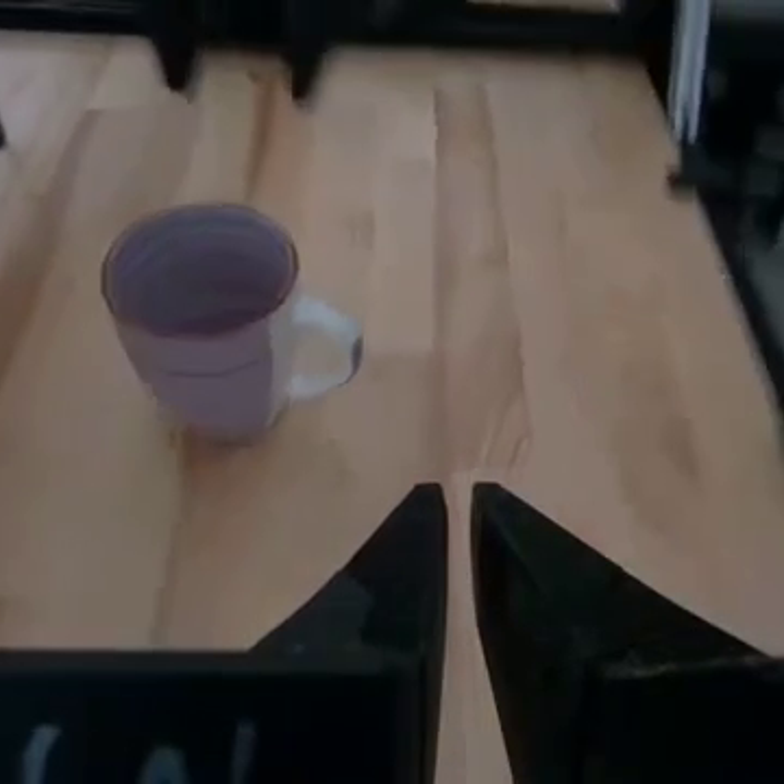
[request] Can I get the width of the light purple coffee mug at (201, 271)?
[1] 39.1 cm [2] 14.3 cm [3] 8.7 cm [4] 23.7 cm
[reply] [3] 8.7 cm
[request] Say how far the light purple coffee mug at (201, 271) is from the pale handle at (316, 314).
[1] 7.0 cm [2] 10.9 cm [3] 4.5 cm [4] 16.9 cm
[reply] [1] 7.0 cm
